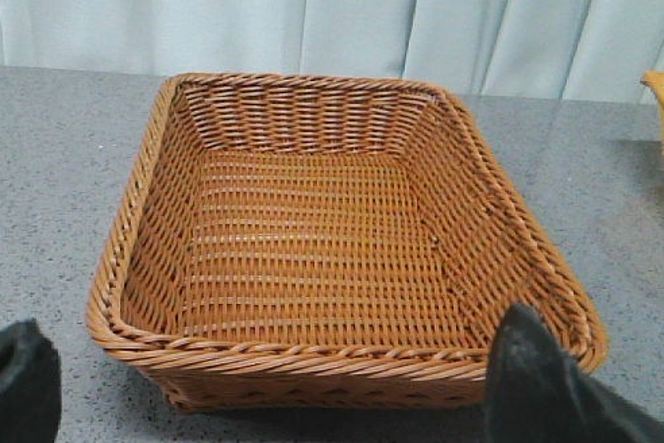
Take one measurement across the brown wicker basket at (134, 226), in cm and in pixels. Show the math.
Physical size ≈ 24.3 cm
Opposite edges: (107, 243), (547, 238)
Apparent size = √((547 − 107)² + (243 − 238)²) = 440 px
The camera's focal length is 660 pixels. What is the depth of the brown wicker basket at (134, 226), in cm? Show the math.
Depth = focal length × physical size / apparent size = 660 × 24.3 / 440 = 36.5 cm
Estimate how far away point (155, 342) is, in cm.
27.9
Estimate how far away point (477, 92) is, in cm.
75.9
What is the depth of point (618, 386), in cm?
37.6
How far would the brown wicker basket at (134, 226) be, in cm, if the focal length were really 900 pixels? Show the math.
Depth = focal length × physical size / apparent size = 900 × 24.3 / 440 = 49.7 cm
